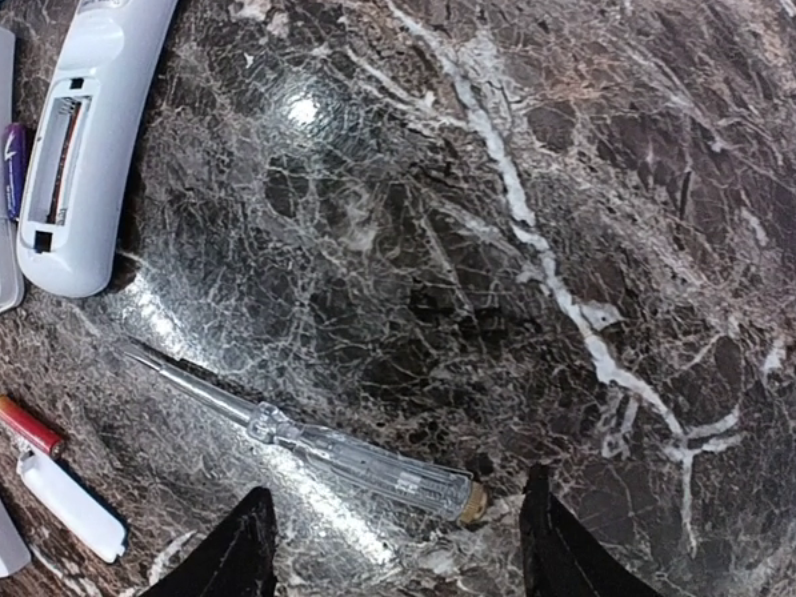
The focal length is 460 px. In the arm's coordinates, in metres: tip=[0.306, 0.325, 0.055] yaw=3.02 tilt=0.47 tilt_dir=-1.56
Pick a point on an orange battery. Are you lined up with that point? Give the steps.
Orange battery: pixel (22, 423)
Spot straight below the gripper: (405, 452)
Gap right in the picture ≈ -0.156 m
Gap up in the picture ≈ -0.006 m (as if seen from straight overhead; perspective puts the point's pixel above the landing spot)
Picture right, in the arm's axes = (cos(yaw), sin(yaw)) = (cos(3.02), sin(3.02)) = (-0.993, 0.121)
Picture up, in the arm's axes = (-sin(yaw), cos(yaw)) = (-0.121, -0.993)
Move = gap right * picture right + gap up * picture up = -0.156 * (-0.993, 0.121) + (-0.006) * (-0.121, -0.993) = (0.156, -0.013) m
Target = tip + move = (0.306, 0.325) + (0.156, -0.013) = (0.462, 0.312) m
Length of the move = sqrt(0.156^2 + (-0.013)^2) = 0.157 m
Lined up (within 0.02 m)? 0.157 >= 0.02, so no
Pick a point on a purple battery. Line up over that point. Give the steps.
Purple battery: pixel (15, 133)
Spot straight below the gripper: (405, 452)
Gap right in the picture ≈ -0.163 m
Gap up in the picture ≈ 0.114 m
Picture right, in the arm's axes = (cos(yaw), sin(yaw)) = (cos(3.02), sin(3.02)) = (-0.993, 0.121)
Picture up, in the arm's axes = (-sin(yaw), cos(yaw)) = (-0.121, -0.993)
Move = gap right * picture right + gap up * picture up = -0.163 * (-0.993, 0.121) + 0.114 * (-0.121, -0.993) = (0.148, -0.133) m
Target = tip + move = (0.306, 0.325) + (0.148, -0.133) = (0.454, 0.192) m
Length of the move = sqrt(0.148^2 + (-0.133)^2) = 0.199 m
Lined up before the move (within 0.02 m)? 0.199 >= 0.02, so no
